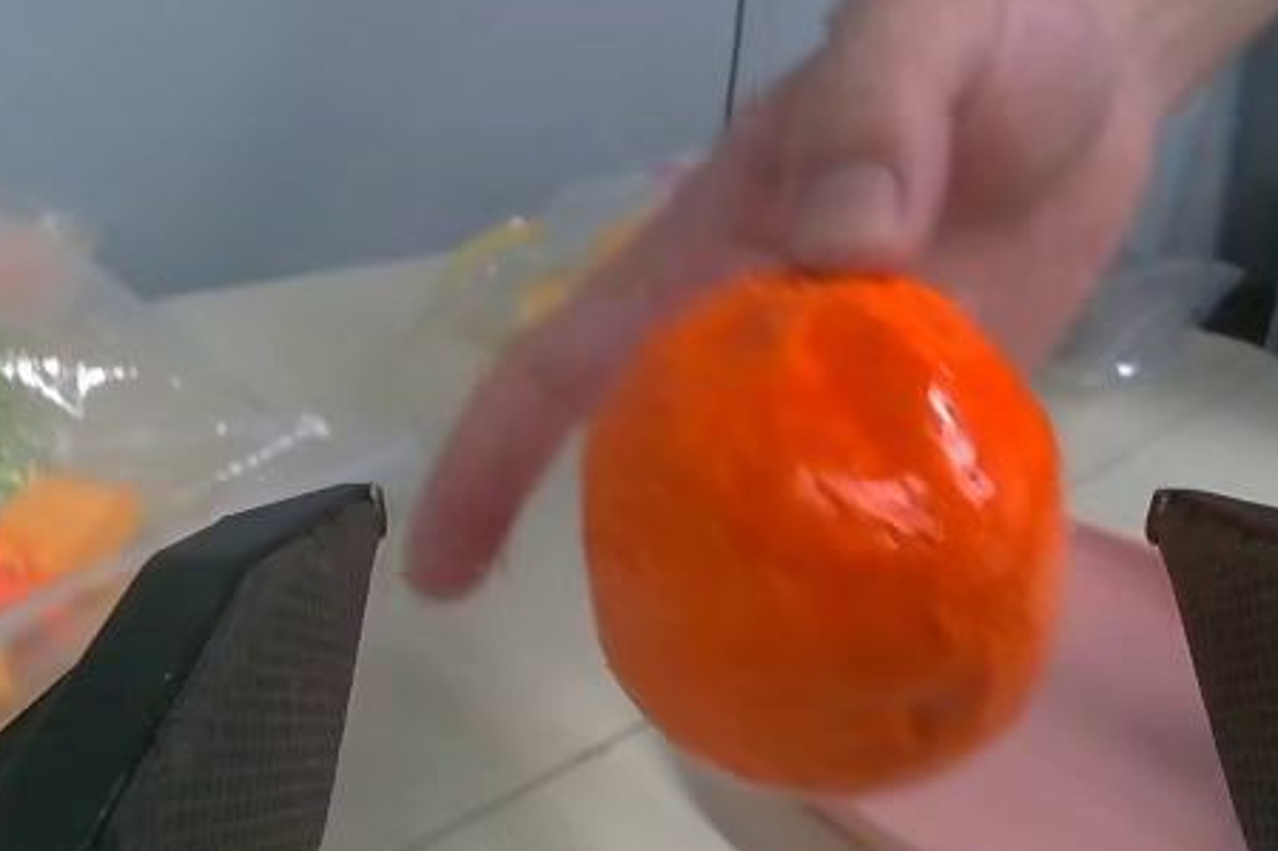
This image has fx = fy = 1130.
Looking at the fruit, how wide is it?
about 4.7 cm
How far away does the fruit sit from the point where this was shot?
about 10.0 cm
